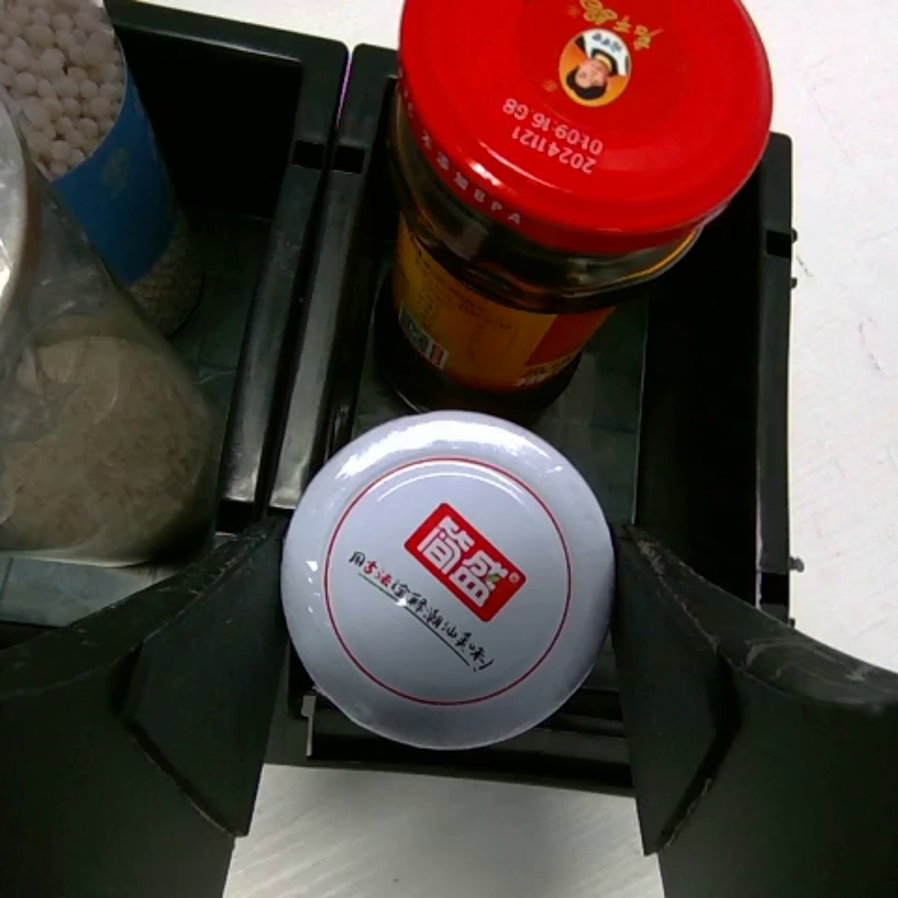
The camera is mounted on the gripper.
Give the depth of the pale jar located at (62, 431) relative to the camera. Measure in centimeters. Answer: 11.3 cm
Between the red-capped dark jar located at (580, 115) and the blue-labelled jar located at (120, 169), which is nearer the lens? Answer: The red-capped dark jar
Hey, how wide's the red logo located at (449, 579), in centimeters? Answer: 1.1 cm
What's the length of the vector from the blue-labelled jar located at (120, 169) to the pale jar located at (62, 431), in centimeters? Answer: 8.1 cm
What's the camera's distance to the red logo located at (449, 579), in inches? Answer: 4.9 in
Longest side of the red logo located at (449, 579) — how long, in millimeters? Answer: 19 mm
